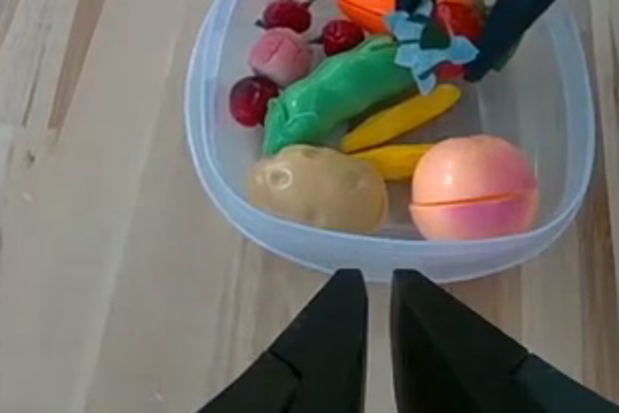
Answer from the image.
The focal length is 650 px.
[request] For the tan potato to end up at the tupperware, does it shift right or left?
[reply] Right
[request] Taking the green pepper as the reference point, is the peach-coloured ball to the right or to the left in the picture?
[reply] Right
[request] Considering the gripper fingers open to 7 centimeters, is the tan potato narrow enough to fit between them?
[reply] Yes
